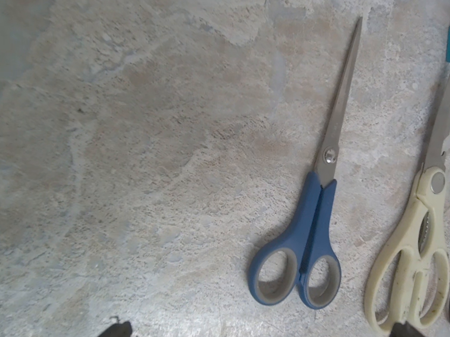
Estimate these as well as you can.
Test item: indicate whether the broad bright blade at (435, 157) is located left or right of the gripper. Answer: Right
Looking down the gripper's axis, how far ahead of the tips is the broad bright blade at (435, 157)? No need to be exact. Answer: 13 centimeters
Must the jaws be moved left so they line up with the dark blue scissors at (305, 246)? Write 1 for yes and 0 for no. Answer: 0
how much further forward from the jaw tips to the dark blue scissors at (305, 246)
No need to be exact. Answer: 7 centimeters
